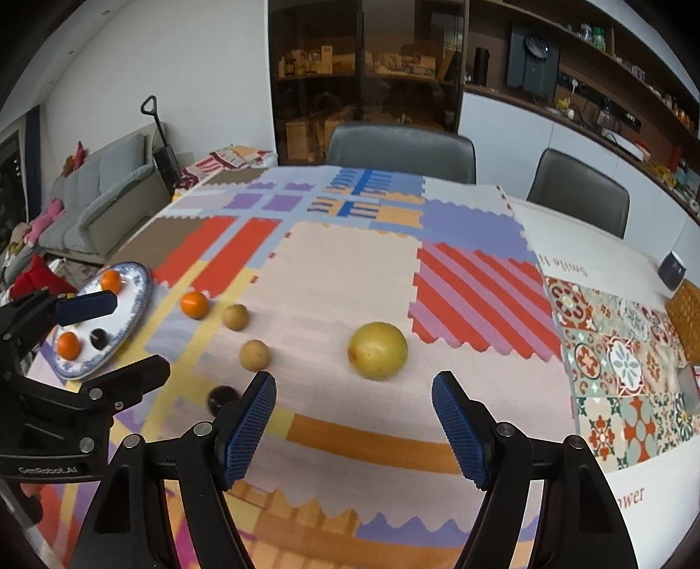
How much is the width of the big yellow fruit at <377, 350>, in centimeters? 4.7
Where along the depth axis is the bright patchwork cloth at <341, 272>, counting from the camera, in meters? 0.322
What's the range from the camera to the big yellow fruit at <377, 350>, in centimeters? 19.8
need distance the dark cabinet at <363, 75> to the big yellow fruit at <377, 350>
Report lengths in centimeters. 117.1
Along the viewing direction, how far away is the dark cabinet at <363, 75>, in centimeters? 83.2
